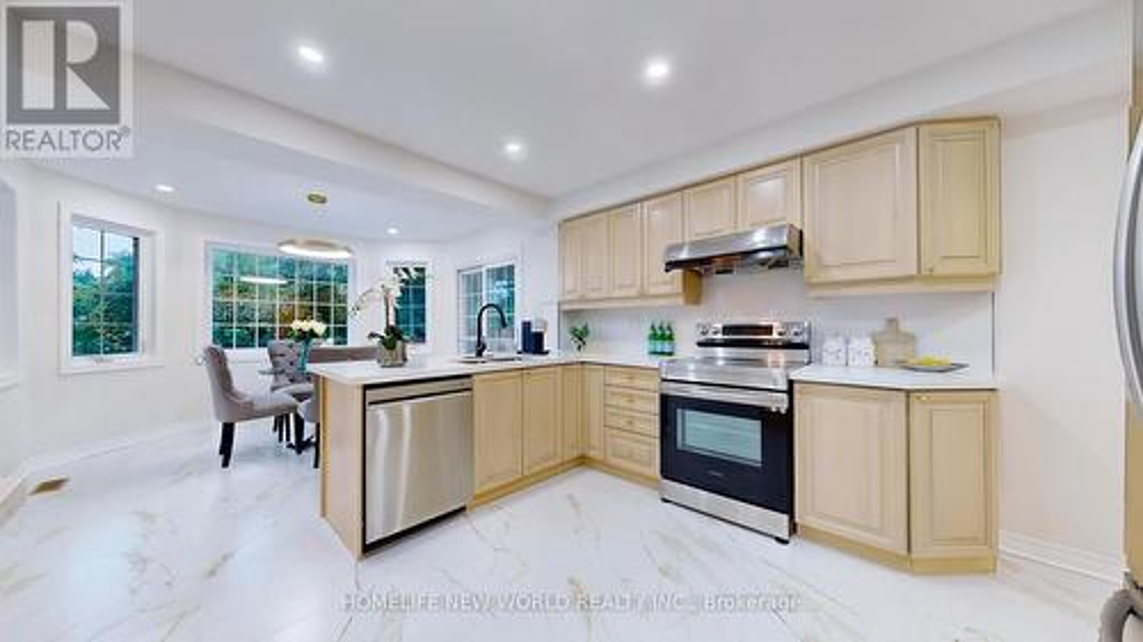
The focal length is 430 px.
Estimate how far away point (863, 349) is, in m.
2.541
